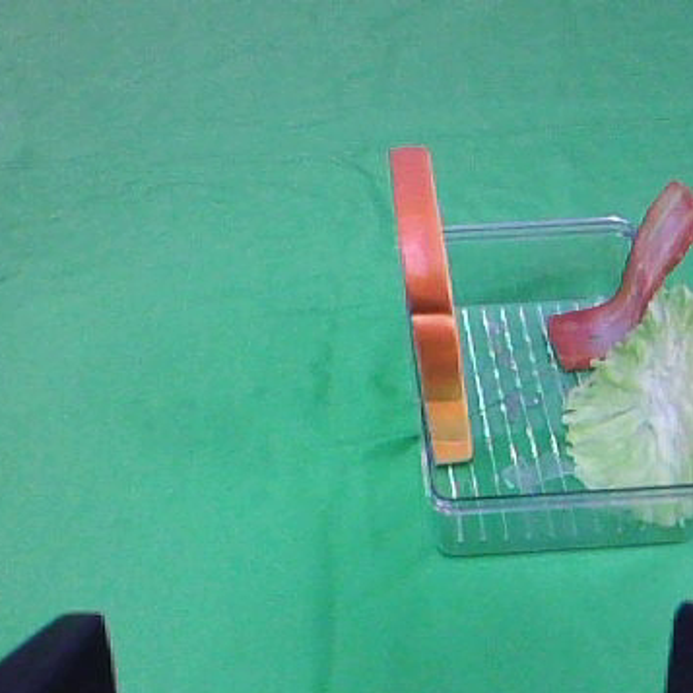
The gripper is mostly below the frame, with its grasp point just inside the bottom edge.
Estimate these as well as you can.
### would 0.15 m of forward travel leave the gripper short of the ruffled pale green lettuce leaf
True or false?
True.

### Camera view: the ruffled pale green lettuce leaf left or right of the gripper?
right

